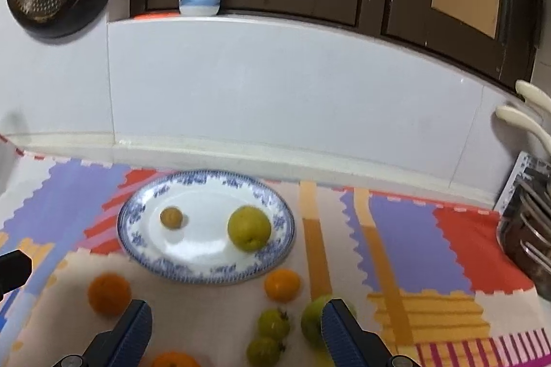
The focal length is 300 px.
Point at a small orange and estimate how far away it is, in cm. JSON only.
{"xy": [282, 284], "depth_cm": 27.6}
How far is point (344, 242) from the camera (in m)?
0.37
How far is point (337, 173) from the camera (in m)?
0.44
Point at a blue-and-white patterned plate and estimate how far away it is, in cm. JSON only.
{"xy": [132, 238], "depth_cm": 32.9}
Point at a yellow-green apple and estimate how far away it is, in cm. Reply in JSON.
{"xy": [248, 227], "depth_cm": 31.7}
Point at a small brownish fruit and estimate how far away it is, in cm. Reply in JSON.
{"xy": [171, 218], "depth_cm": 34.8}
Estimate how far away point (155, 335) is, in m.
0.25
